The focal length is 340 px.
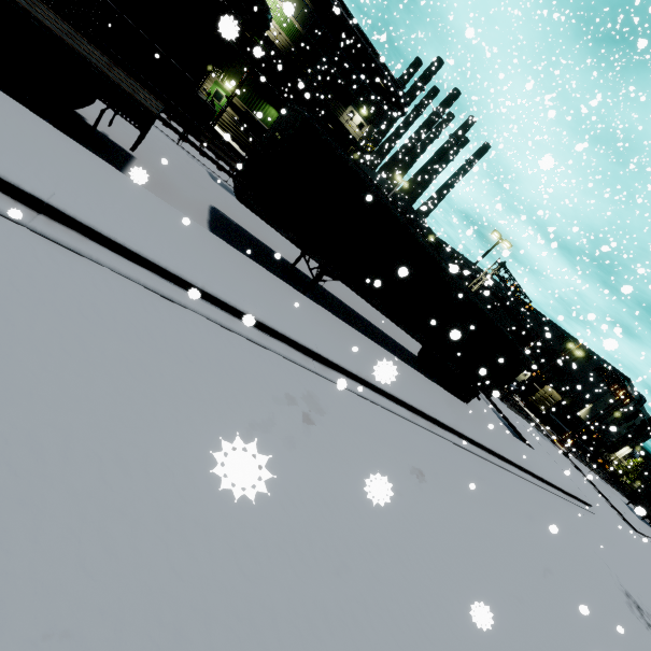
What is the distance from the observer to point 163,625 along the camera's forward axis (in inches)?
94.6

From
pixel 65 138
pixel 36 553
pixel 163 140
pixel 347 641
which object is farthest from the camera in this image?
pixel 163 140

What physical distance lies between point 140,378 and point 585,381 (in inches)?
3335

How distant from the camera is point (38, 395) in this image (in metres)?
2.96

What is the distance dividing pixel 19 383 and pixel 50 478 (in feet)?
2.94

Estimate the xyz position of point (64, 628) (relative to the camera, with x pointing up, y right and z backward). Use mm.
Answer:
(-1818, -1560, -2075)

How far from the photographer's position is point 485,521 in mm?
7892

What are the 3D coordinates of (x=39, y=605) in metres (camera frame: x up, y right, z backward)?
(-1.68, -1.71, -2.08)

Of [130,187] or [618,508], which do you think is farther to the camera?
[618,508]

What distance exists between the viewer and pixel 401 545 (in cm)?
500

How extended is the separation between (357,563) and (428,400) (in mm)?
7698

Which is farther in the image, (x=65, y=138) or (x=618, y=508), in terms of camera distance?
(x=618, y=508)

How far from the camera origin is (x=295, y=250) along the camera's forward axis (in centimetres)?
1580

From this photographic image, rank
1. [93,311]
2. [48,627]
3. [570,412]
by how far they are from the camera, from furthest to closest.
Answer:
[570,412] → [93,311] → [48,627]

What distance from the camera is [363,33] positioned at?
33.4 m

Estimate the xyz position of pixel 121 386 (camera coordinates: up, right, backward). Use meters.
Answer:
(-0.64, -2.11, -3.60)

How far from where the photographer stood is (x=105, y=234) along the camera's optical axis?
16.4 feet

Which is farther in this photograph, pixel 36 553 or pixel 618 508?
pixel 618 508

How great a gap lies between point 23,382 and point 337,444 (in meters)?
4.21

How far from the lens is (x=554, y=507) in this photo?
14.3 m

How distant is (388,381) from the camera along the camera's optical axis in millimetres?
2341

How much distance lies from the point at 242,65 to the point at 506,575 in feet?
107

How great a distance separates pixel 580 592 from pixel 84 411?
487 inches
